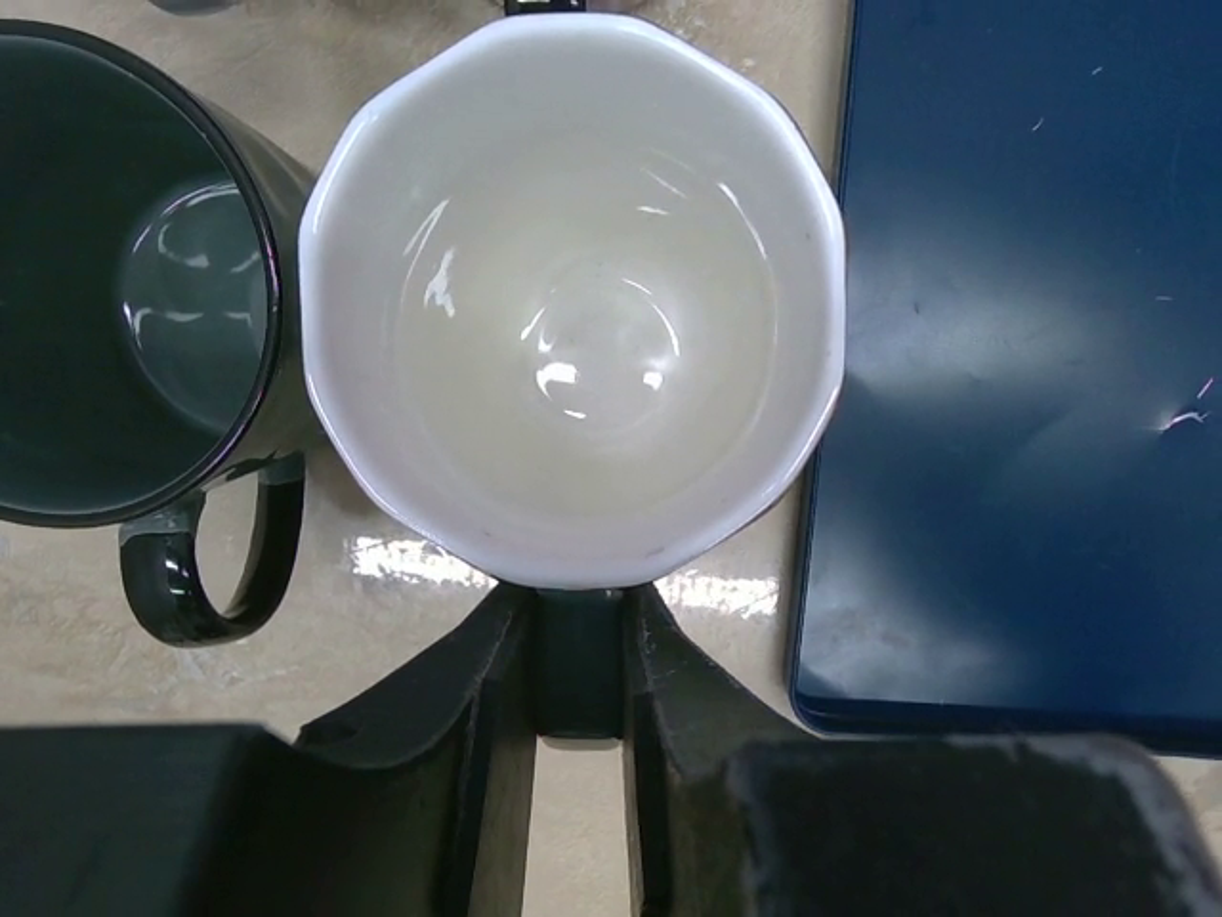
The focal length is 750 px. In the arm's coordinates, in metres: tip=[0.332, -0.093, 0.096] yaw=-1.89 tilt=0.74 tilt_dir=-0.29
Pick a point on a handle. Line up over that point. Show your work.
Handle: at (159, 564)
Spot straight below the gripper: (582, 587)
Error right in the picture: about -0.087 m
Error up in the picture: about 0.004 m
Picture right, in the arm's axes = (cos(yaw), sin(yaw)) = (cos(-1.89), sin(-1.89)) = (-0.314, -0.949)
Picture up, in the arm's axes = (-sin(yaw), cos(yaw)) = (0.949, -0.314)
Move = error right * picture right + error up * picture up = -0.087 * (-0.314, -0.949) + 0.004 * (0.949, -0.314) = (0.031, 0.081) m
Target = tip + move = (0.332, -0.093) + (0.031, 0.081) = (0.363, -0.012) m
Distance to move = sqrt(0.031^2 + 0.081^2) = 0.087 m
Lined up before the move (within 0.02 m)? 0.087 >= 0.02, so no
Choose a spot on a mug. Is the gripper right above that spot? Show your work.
Mug: at (155, 386)
Spot straight below the gripper: (582, 587)
Error right in the picture: about -0.129 m
Error up in the picture: about 0.040 m
Picture right, in the arm's axes = (cos(yaw), sin(yaw)) = (cos(-1.89), sin(-1.89)) = (-0.314, -0.949)
Picture up, in the arm's axes = (-sin(yaw), cos(yaw)) = (0.949, -0.314)
Move = error right * picture right + error up * picture up = -0.129 * (-0.314, -0.949) + 0.040 * (0.949, -0.314) = (0.078, 0.110) m
Target = tip + move = (0.332, -0.093) + (0.078, 0.110) = (0.410, 0.017) m
Distance to move = sqrt(0.078^2 + 0.110^2) = 0.135 m
Lined up (within 0.02 m)? 0.135 >= 0.02, so no
